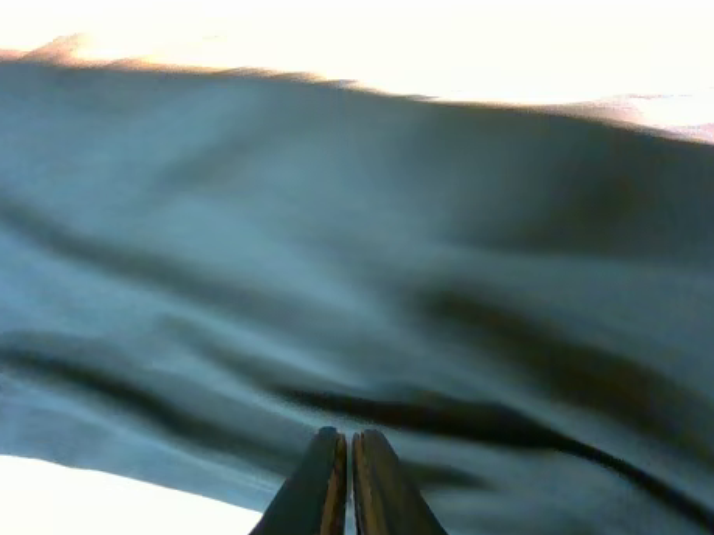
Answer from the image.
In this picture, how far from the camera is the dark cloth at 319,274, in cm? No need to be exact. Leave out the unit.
17
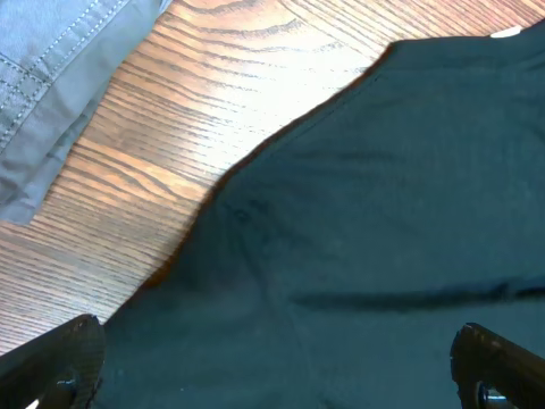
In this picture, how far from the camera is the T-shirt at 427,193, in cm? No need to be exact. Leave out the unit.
28
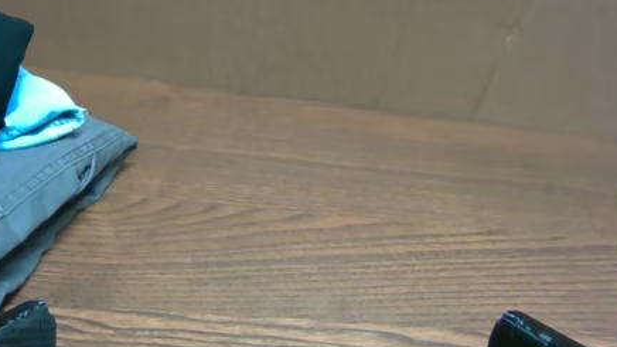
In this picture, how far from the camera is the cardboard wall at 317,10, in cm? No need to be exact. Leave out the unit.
56
